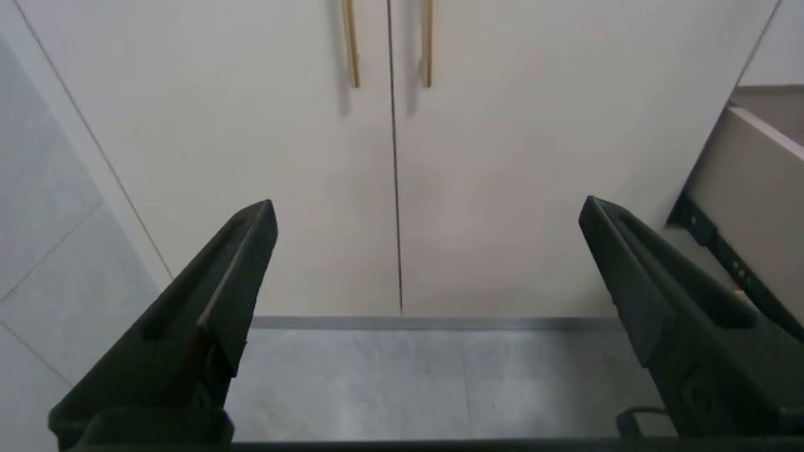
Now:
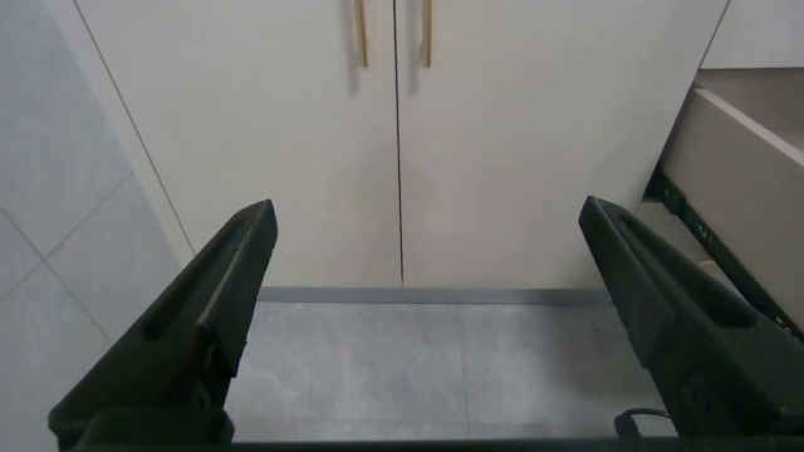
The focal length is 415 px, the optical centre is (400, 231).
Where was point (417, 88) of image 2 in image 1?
[416, 108]
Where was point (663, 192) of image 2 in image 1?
[690, 219]
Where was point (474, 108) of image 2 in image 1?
[480, 130]
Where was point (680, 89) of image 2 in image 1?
[714, 103]
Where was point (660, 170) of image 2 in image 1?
[687, 194]
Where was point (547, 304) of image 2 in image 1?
[556, 330]
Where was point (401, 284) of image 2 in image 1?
[400, 313]
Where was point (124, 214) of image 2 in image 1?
[93, 247]
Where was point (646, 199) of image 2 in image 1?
[670, 224]
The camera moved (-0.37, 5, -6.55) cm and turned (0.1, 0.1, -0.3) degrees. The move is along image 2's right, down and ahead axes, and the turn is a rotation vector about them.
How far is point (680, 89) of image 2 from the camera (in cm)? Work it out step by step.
Match in image 1: (714, 103)
Lens distortion: small
With the camera's turn undone = (714, 103) rotated by (-0.1, -0.1, 0.3) degrees = (713, 106)
Disparity in x = 713 - 680 = 33 px
Pixels from centre = 713 - 400 = 313 px
Depth = (focal length * move right - pixels from centre * move ahead) / disparity = (415 * (-0.37) - 313 * (-6.55)) / 33 = (-153.55 - (-2050.15)) / 33 = 1896.6 / 33 = 57.5 cm
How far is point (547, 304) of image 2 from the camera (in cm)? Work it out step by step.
Match in image 1: (556, 330)
Lens distortion: small
With the camera's turn undone = (556, 330) rotated by (-0.1, -0.1, 0.3) degrees = (555, 332)
Disparity in y = 332 - 304 = 28 px
Pixels from centre = 332 - 231 = 101 px
Depth = (focal length * move down - pixels from centre * move ahead) / disparity = (415 * 5 - 101 * (-6.55)) / 28 = (2075 - (-661.55)) / 28 = 2736.55 / 28 = 97.7 cm
